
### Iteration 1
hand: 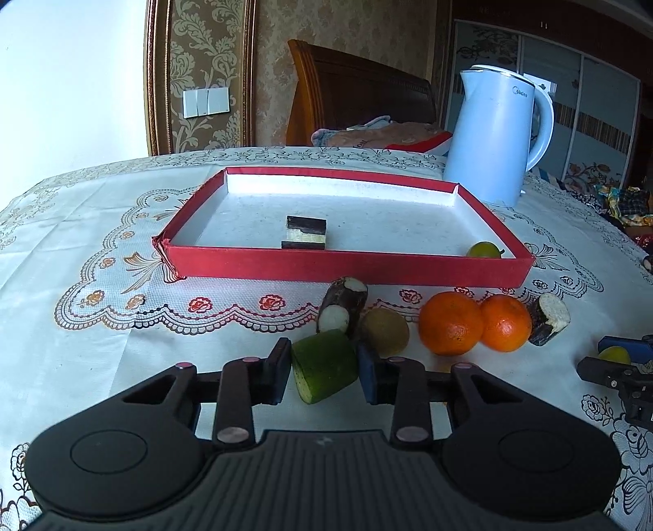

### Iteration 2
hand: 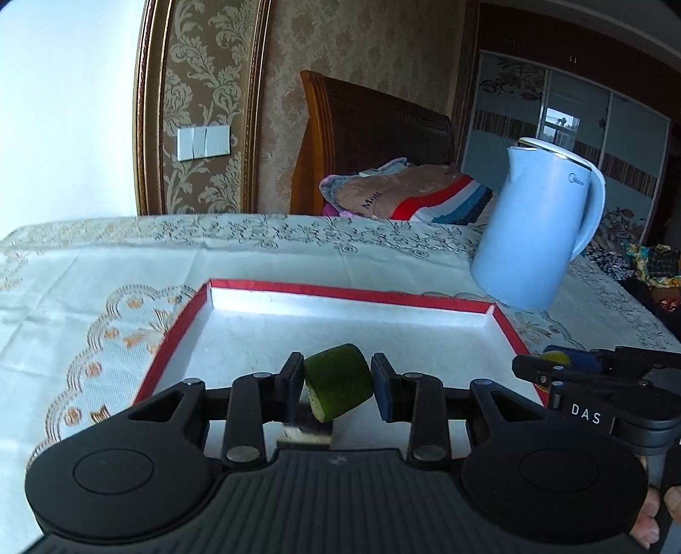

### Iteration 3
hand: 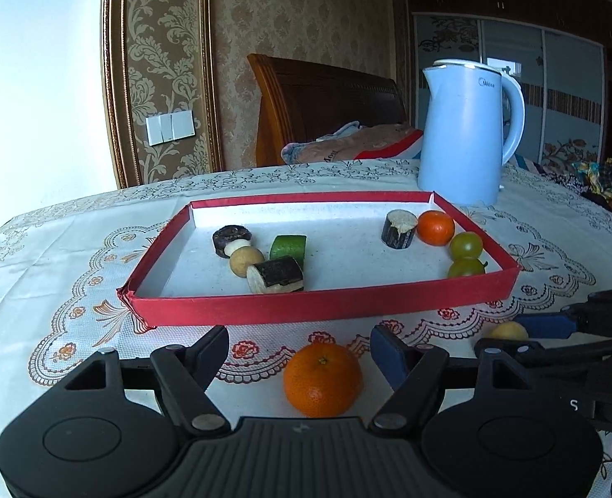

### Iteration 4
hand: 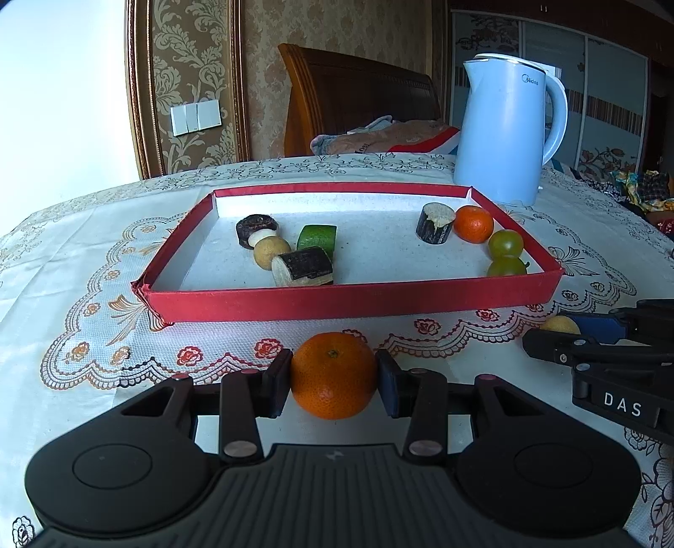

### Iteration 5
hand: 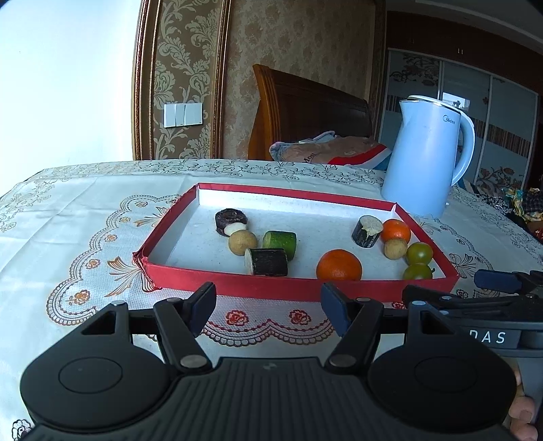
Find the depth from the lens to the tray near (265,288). about 212 millimeters
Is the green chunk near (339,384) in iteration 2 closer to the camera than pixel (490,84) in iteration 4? yes
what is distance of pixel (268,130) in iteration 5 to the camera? about 1198 millimeters
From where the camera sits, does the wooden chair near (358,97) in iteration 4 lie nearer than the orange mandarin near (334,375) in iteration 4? no
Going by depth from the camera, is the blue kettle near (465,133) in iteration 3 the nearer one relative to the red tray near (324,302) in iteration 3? no
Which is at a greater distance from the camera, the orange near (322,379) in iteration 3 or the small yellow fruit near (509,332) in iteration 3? the small yellow fruit
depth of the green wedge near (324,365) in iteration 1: about 135 millimeters
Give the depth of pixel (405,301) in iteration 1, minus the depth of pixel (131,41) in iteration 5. -362 millimeters
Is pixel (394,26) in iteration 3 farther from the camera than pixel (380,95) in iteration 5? no
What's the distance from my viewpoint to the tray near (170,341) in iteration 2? about 234 millimeters
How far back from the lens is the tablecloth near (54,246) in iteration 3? about 354 millimeters
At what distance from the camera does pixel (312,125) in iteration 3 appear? about 1389 millimeters
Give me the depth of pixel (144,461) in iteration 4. about 49 millimeters
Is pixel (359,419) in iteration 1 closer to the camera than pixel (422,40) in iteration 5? yes
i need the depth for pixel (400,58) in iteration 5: about 2726 millimeters
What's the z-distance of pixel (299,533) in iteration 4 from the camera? about 38 millimeters
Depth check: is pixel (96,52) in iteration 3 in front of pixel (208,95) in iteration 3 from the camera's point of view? yes
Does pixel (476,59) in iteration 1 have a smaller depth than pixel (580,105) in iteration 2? no
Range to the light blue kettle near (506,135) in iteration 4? about 380 millimeters
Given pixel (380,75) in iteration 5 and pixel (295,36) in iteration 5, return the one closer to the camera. pixel (295,36) in iteration 5
